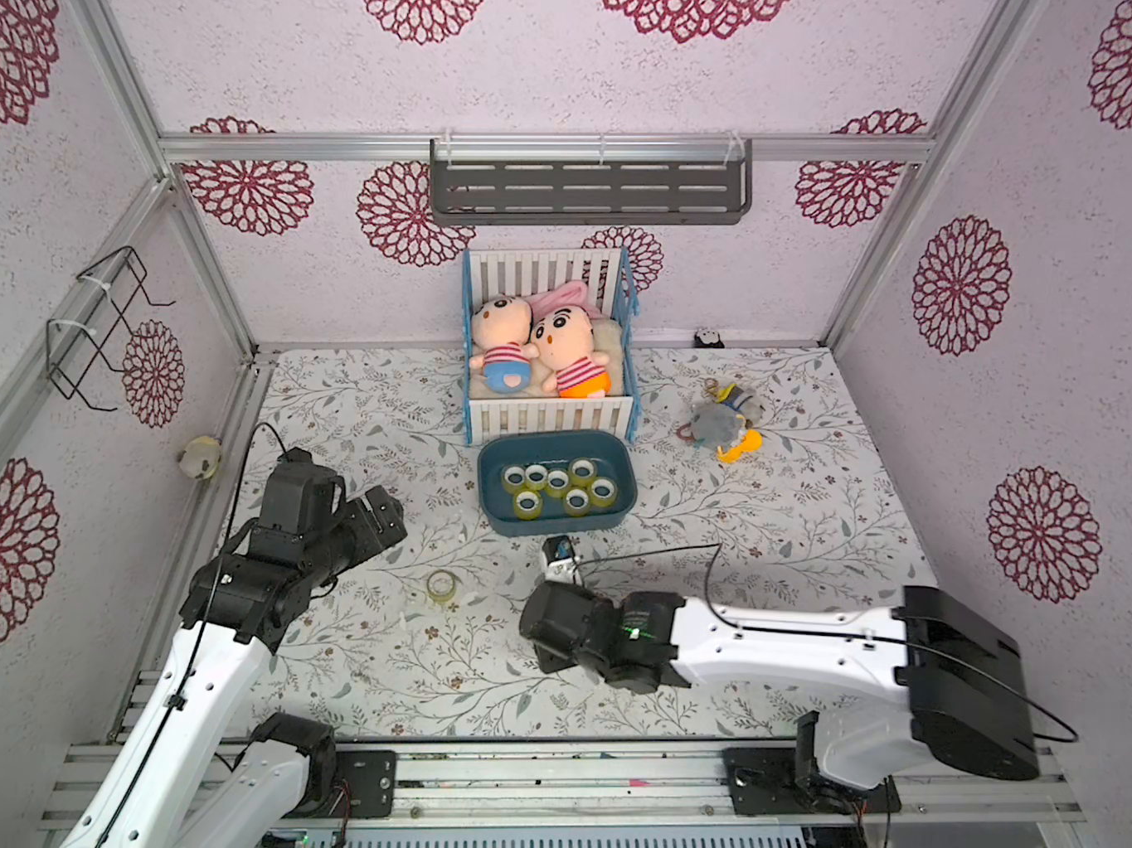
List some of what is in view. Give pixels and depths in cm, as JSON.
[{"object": "small yellow white plush ball", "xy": [201, 455], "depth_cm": 104.7}, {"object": "plush doll blue shorts", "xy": [502, 330], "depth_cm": 107.8}, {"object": "plush doll orange shorts", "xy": [563, 342], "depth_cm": 104.2}]
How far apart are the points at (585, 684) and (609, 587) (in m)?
0.145
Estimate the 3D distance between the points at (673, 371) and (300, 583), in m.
0.867
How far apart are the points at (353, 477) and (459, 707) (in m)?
0.413
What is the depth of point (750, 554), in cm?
95.9
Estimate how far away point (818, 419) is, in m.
1.131
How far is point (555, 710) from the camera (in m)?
0.813
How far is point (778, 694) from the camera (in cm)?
82.8
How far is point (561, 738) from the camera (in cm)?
79.6
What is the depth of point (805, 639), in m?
0.483
